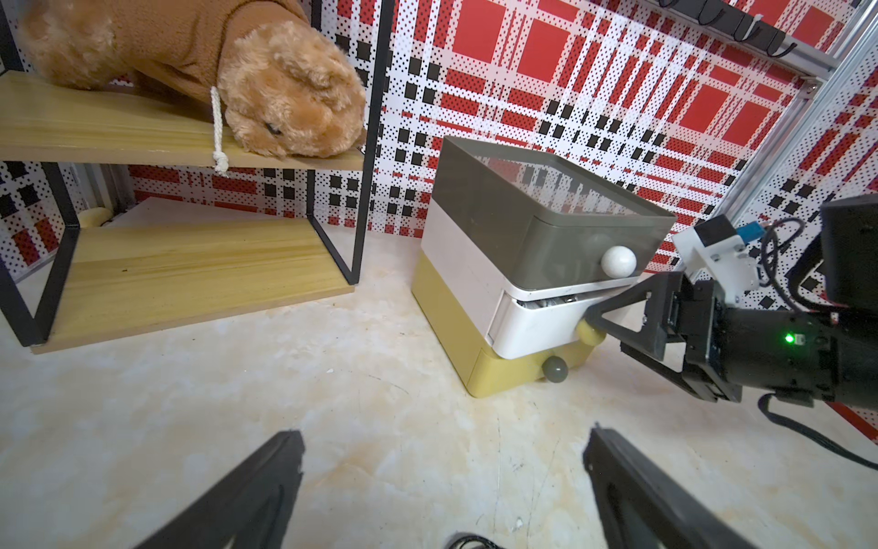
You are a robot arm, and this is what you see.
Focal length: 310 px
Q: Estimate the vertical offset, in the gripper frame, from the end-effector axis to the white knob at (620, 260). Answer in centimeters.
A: Down: 3.1 cm.
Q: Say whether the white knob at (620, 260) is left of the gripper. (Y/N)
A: N.
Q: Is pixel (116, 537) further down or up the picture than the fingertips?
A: Down.
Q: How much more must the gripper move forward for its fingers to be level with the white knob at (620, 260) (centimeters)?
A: 19.4 cm.
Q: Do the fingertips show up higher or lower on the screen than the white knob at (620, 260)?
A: Lower.
